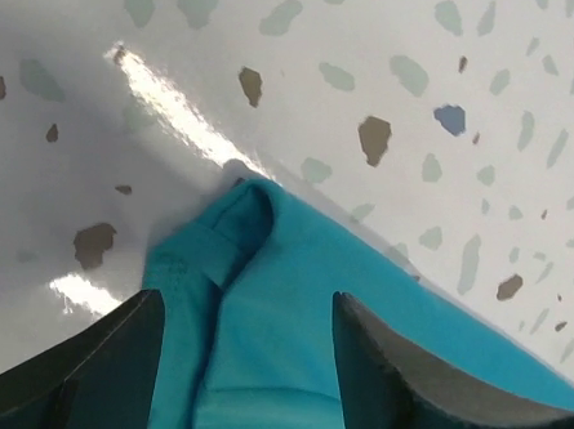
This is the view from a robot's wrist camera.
Question: What depth does the camera see point (259, 402) at? Give it in cm. Leave out the unit.
Answer: 20.7

Question: So how far away from us is point (356, 305) in this picture? Give it in cm. Leave out the unit.
Answer: 12.8

Question: How far does the camera sit from point (266, 415)? Give it in cm. Leave out the unit.
Answer: 21.0

